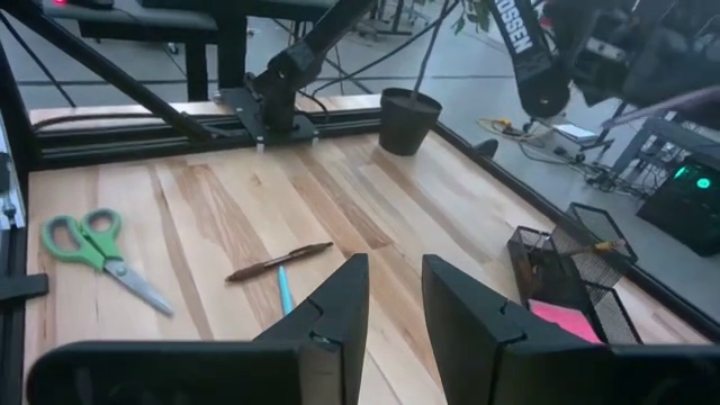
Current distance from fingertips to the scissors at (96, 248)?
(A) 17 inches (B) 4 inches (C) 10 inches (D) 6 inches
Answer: A
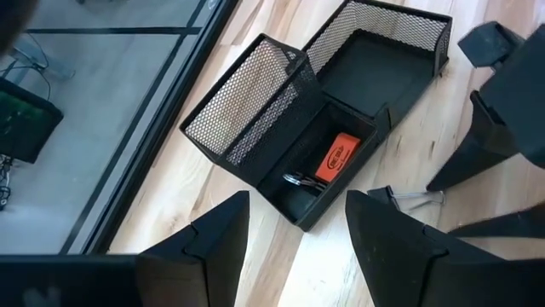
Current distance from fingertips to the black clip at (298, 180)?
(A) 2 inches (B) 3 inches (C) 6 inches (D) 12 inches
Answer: C
